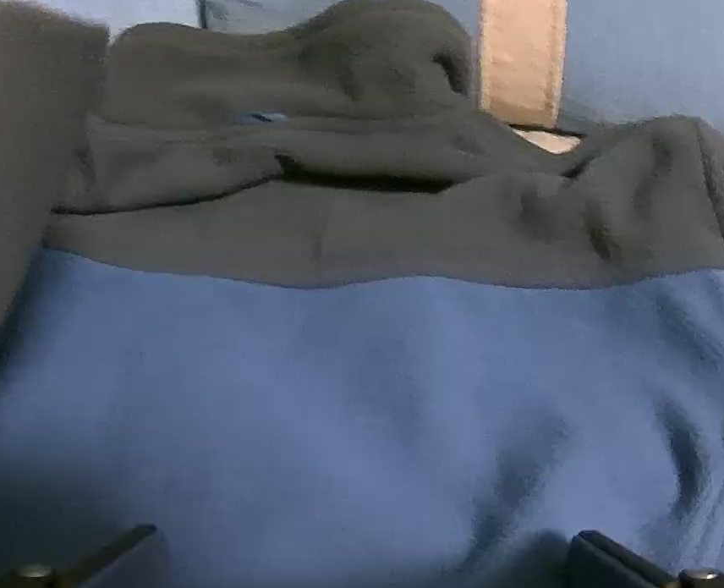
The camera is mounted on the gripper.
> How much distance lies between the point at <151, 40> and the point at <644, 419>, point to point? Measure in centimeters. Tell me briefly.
28.9 centimetres
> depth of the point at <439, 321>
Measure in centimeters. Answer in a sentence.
I'd estimate 22.4 centimetres.
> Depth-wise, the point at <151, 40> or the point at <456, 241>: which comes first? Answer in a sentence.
The nearer one is the point at <456, 241>.
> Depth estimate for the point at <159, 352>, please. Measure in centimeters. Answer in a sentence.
It's roughly 21.9 centimetres from the lens.
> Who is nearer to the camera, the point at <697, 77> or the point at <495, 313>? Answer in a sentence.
Pretty sure it's the point at <495, 313>.
